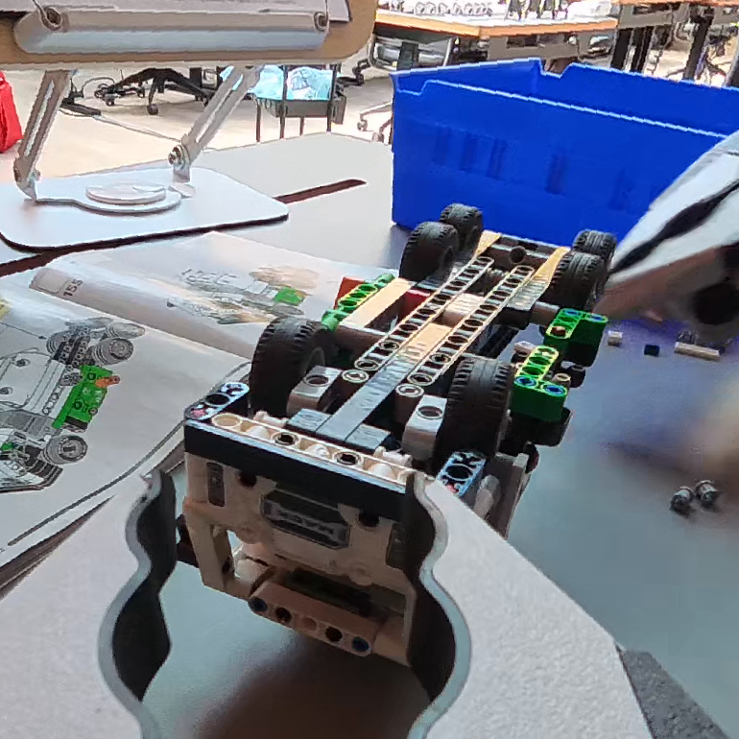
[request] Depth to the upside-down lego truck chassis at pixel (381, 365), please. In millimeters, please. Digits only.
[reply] 225
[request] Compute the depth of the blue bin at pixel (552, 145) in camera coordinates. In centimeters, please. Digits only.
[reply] 57.1
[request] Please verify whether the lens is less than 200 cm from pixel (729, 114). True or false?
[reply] true
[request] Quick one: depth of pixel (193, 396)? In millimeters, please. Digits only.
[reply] 348
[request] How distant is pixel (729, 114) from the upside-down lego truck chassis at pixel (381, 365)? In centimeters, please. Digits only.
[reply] 57.5
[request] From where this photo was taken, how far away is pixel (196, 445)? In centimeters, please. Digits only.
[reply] 18.3
